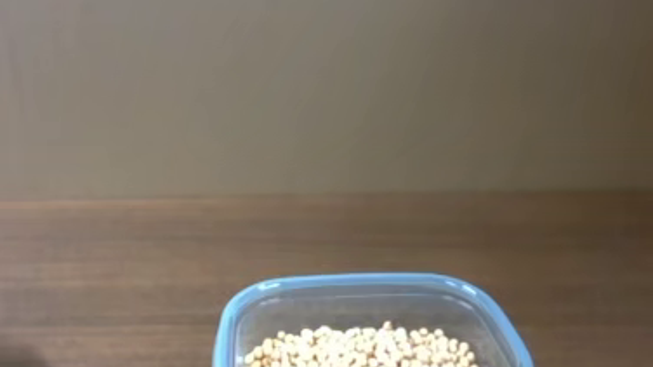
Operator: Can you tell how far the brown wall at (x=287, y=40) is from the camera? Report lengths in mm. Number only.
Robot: 577
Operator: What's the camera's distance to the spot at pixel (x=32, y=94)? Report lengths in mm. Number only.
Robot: 569
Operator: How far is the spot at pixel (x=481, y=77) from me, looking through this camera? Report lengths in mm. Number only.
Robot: 615
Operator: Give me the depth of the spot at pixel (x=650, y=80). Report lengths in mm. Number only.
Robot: 637
